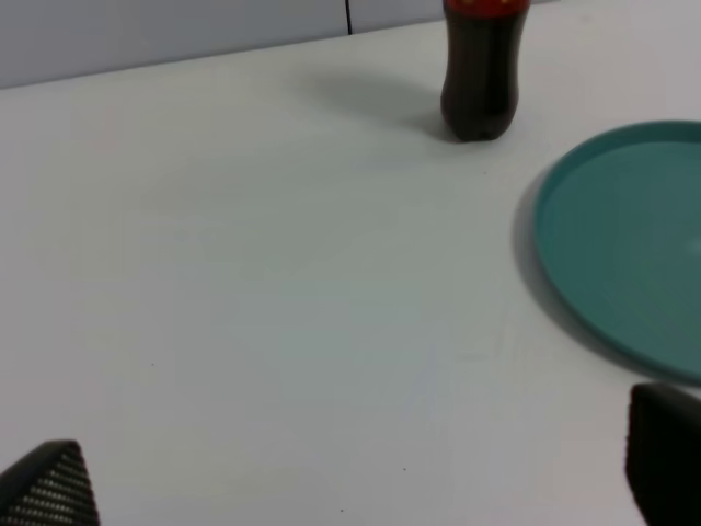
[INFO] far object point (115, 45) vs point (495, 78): Point (115, 45).
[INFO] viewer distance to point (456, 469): 365 mm.
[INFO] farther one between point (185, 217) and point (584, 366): Point (185, 217).
